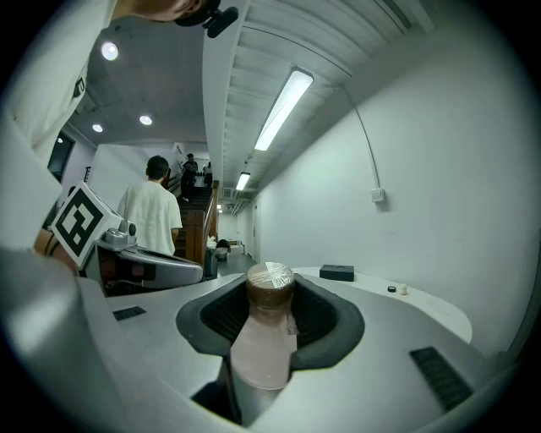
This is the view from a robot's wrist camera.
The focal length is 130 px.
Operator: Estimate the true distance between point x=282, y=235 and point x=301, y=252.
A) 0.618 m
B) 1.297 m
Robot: A
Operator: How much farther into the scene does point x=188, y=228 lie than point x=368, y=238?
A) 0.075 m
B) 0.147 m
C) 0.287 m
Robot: C
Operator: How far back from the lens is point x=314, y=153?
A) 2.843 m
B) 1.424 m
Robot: B
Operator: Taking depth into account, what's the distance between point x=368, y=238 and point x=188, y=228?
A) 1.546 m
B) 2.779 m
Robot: A
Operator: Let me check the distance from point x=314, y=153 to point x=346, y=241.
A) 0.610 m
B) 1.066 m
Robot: B
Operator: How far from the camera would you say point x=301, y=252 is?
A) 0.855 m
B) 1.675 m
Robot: B
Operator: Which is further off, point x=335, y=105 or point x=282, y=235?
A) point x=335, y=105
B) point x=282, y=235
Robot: B
